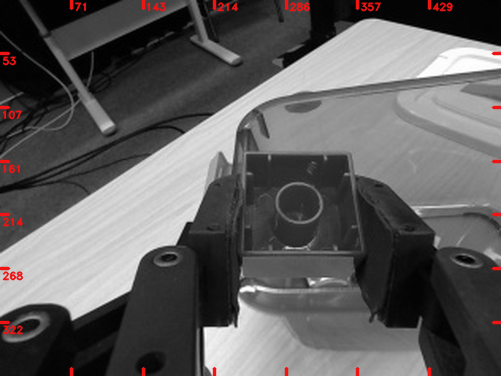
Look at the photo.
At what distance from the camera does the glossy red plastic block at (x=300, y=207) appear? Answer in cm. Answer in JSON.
{"result_cm": 10.3}
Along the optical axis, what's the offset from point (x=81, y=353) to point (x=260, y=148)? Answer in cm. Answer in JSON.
{"result_cm": 19.8}
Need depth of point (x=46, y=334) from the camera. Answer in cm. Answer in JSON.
{"result_cm": 5.4}
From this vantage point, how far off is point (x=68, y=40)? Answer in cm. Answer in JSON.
{"result_cm": 167.6}
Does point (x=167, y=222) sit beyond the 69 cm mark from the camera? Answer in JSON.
{"result": false}
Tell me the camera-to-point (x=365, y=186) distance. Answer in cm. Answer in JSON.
{"result_cm": 9.6}
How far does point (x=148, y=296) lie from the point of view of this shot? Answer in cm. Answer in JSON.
{"result_cm": 6.0}
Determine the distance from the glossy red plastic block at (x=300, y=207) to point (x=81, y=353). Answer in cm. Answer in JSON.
{"result_cm": 6.6}
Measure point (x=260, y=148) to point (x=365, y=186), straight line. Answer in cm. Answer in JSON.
{"result_cm": 16.8}
